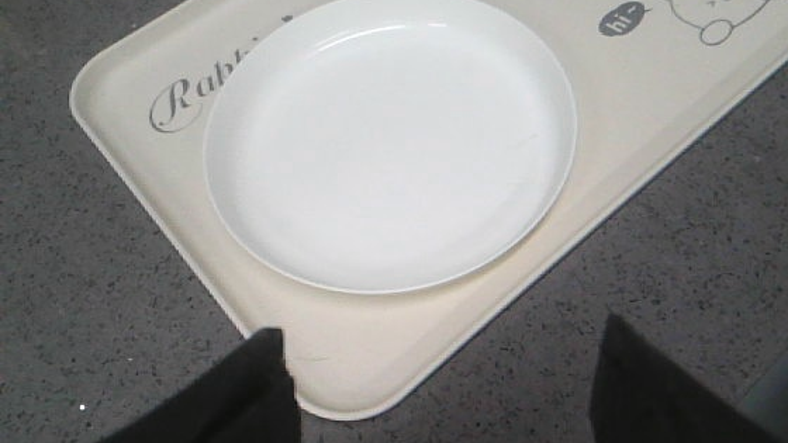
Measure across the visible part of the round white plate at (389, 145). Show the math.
True size: about 18.2 cm
Edge pixels: (206, 141), (574, 141)
Size in the image = 574 - 206 = 368 px
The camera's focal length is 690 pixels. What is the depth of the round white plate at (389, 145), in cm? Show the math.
Depth = focal length * true size / size in the image = 690 * 18.2 / 368 = 34.1 cm
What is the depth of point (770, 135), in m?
0.340
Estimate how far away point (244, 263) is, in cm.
32.8
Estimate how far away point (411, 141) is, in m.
0.354
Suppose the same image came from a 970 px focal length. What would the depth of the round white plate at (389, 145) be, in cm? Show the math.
Depth = focal length * true size / size in the image = 970 * 18.2 / 368 = 48.0 cm
